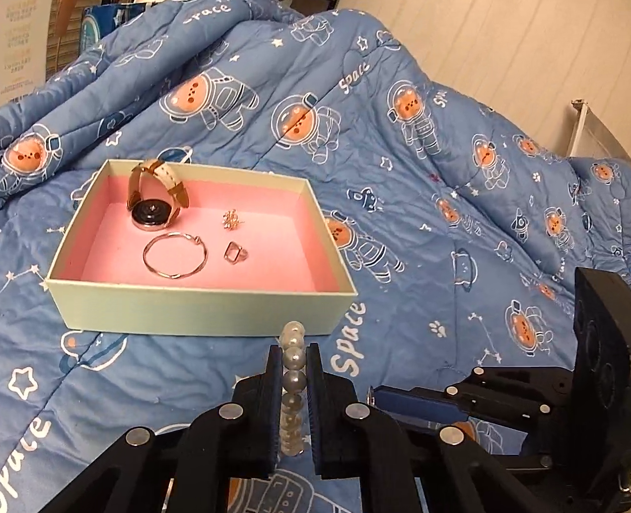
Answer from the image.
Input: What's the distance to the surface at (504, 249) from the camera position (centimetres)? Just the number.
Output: 50.4
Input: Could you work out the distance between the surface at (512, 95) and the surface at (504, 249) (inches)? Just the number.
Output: 39.8
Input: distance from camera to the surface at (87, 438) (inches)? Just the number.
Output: 4.3
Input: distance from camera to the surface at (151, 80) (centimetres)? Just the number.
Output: 27.1
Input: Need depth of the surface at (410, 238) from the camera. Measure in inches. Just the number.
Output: 15.1
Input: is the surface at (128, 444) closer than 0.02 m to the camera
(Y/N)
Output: N
